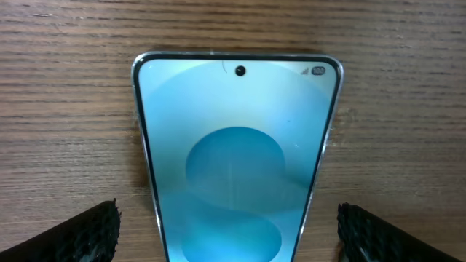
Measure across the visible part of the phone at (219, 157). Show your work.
True size ~ 7.0 cm
Edges: (146, 156), (320, 159)
Apparent size = sqrt((320 - 146)**2 + (159 - 156)**2) = 174 px
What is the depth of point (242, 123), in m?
0.086
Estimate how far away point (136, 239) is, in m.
0.122
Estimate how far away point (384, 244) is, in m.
0.071
